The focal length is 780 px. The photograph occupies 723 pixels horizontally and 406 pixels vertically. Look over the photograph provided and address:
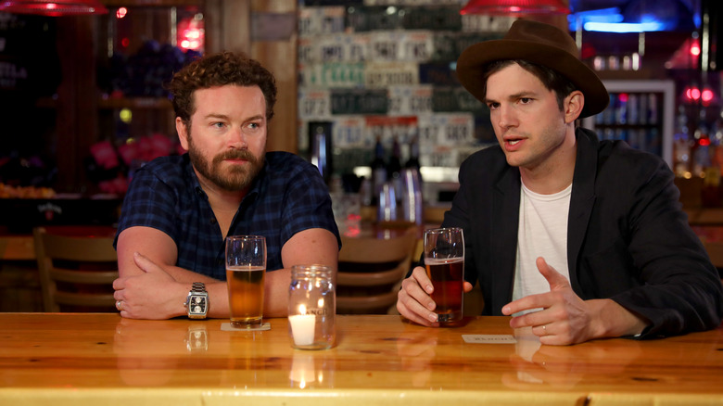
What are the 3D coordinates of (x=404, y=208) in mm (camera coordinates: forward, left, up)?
(4184, -230, -27)

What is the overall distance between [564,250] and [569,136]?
302mm

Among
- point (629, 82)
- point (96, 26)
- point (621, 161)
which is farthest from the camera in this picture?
point (629, 82)

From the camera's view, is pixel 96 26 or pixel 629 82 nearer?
pixel 96 26

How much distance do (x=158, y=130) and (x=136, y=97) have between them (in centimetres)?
29

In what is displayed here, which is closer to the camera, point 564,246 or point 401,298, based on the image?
point 401,298

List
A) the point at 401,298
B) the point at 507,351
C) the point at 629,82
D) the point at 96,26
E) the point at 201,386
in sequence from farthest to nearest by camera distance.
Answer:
the point at 629,82 > the point at 96,26 > the point at 401,298 > the point at 507,351 > the point at 201,386

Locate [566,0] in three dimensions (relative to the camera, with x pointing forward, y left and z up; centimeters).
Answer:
(497, -130, 128)

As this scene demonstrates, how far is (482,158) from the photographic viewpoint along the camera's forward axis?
86.7 inches

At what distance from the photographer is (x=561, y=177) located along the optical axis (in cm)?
208

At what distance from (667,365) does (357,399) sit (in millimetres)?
534

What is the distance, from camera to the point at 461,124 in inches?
221

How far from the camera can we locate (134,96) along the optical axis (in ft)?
16.5

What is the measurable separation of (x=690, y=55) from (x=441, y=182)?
12.7ft

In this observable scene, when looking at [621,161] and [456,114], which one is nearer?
[621,161]

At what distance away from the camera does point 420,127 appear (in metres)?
5.64

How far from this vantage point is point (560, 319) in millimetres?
1410

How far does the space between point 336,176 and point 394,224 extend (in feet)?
5.62

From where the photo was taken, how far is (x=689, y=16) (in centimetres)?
753

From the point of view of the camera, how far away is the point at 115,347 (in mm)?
1407

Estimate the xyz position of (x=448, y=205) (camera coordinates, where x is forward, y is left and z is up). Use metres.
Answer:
(5.04, -0.56, -0.01)

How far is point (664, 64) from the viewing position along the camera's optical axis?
805 centimetres

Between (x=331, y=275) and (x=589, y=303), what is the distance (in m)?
0.49
